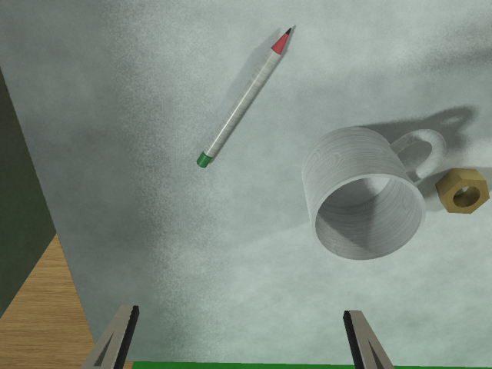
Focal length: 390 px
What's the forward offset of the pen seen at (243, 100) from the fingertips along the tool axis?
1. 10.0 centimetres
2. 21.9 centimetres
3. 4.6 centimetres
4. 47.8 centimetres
2
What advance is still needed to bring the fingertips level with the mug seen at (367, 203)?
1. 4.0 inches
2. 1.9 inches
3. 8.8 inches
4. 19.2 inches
3
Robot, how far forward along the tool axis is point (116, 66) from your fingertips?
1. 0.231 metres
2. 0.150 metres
1
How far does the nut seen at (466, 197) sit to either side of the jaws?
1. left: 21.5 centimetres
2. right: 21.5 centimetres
2
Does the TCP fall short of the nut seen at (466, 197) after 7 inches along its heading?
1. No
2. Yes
2
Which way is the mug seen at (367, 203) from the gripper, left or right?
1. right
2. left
1
